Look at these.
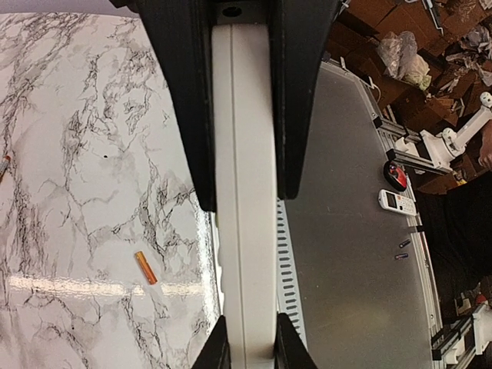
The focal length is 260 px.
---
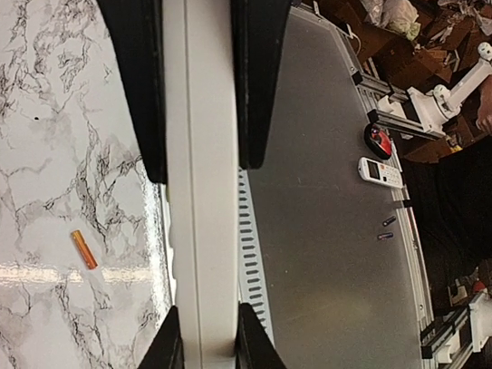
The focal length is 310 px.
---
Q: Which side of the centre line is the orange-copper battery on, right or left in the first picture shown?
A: Left.
